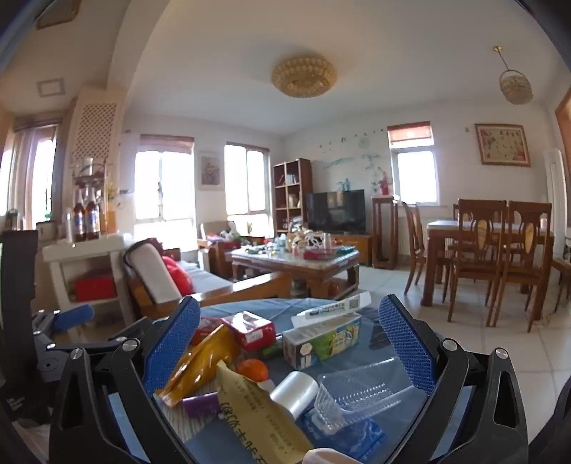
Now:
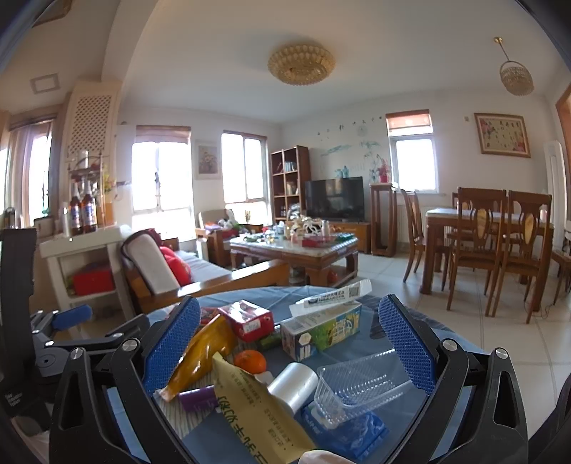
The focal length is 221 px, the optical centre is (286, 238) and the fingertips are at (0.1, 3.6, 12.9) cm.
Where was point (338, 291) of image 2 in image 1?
[339, 303]
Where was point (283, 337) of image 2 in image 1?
[285, 347]
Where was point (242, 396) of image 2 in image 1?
[245, 402]
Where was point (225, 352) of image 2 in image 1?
[227, 360]
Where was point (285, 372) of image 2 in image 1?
[286, 380]
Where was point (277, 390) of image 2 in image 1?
[278, 397]
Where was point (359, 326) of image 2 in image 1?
[359, 337]
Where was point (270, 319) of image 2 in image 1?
[272, 329]
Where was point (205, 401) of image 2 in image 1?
[208, 406]
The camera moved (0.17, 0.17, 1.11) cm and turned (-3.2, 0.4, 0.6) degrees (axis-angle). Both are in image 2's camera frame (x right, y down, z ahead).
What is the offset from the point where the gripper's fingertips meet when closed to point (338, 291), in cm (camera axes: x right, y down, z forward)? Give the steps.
Match in image 1: (339, 303)
Lens distortion: small
With the camera's turn undone = (339, 303) rotated by (3.2, -0.4, -0.6) degrees = (337, 289)
Parallax in y = 289 − 291 = -2 px, too small to triangulate
Estimated depth ≈ 30.0 cm
Right of the camera ≈ 7.4 cm
Down from the camera ≈ 7.5 cm
From the fingertips = (right, down, depth) − fingertips = (7.4, 7.5, 30.0) − (0.1, 3.6, 12.9) = (7.3, 3.9, 17.1) cm
Would closing now pinch that exact spot? no
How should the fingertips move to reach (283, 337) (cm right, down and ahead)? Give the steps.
Match in image 1: (285, 347)
Lens distortion: small
With the camera's turn undone = (285, 347) rotated by (3.2, -0.4, -0.6) degrees = (285, 332)
Parallax in y = 332 − 337 = -5 px, too small to triangulate
Estimated depth ≈ 27.1 cm
Right of the camera ≈ -0.3 cm
Down from the camera ≈ 13.0 cm
From the fingertips = (right, down, depth) − fingertips = (-0.3, 13.0, 27.1) − (0.1, 3.6, 12.9) = (-0.4, 9.4, 14.2) cm
Would closing now pinch that exact spot? no
